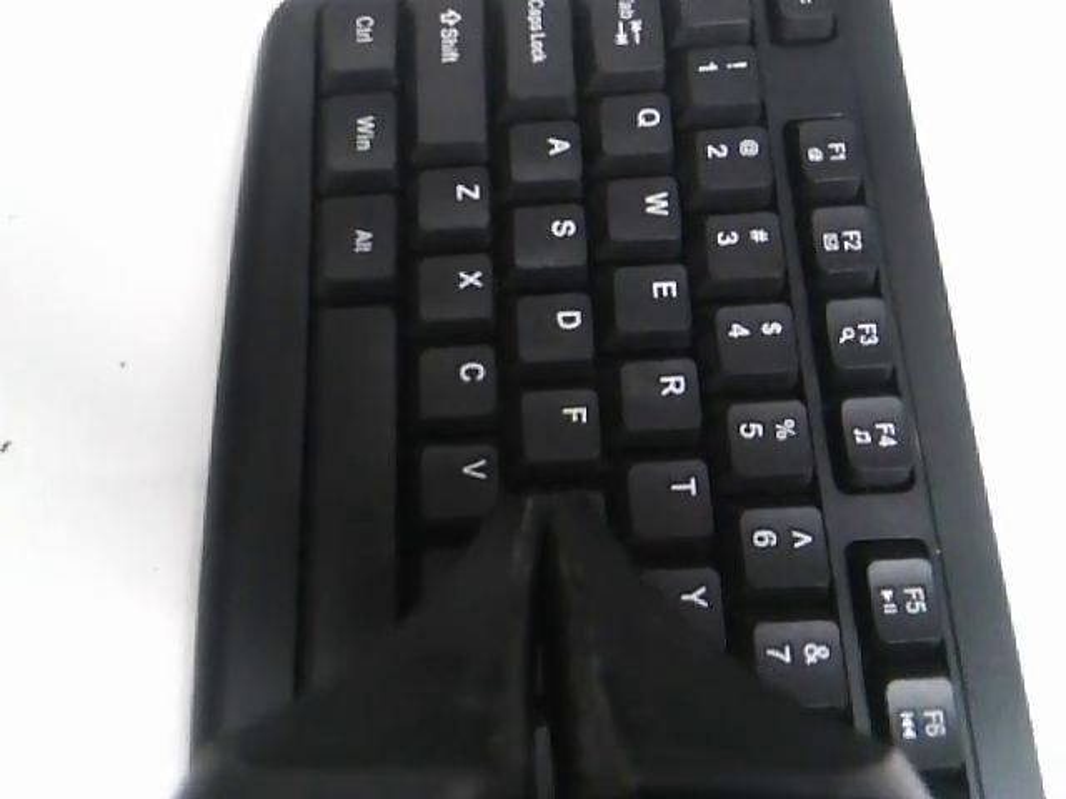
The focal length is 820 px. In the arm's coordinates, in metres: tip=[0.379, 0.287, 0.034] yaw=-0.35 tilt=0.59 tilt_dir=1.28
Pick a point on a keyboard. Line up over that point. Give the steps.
Keyboard: pixel (590, 245)
Spot straight below the gripper: (542, 591)
Offset right in the image ≈ 0.009 m
Offset up in the image ≈ 0.067 m
Image right, in the arm's axes = (cos(yaw), sin(yaw)) = (cos(-0.35), sin(-0.35)) = (0.939, -0.343)
Image up, in the arm's axes = (-sin(yaw), cos(yaw)) = (0.343, 0.939)
Move = offset right * image right + offset up * image up = 0.009 * (0.939, -0.343) + 0.067 * (0.343, 0.939) = (0.031, 0.060) m
New position = tip + move = (0.379, 0.287) + (0.031, 0.060) = (0.410, 0.347) m
Length of the move = sqrt(0.031^2 + 0.060^2) = 0.068 m
Already lined up (within 0.02 m)? 0.068 >= 0.02, so no
